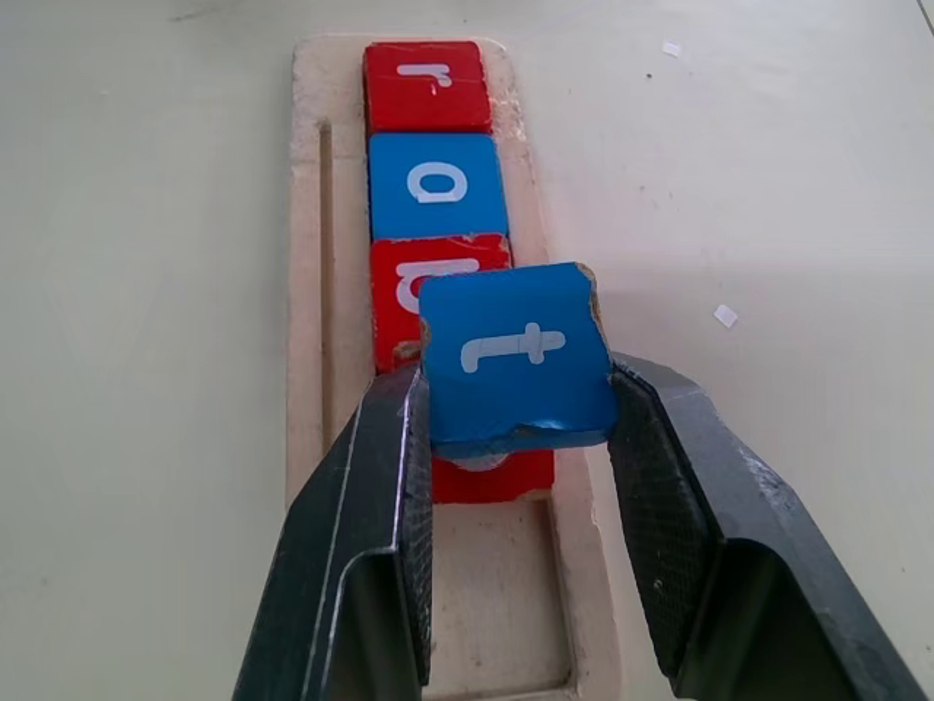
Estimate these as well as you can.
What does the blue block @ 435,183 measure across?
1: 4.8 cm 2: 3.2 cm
2
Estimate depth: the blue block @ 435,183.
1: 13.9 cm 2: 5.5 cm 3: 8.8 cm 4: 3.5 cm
1
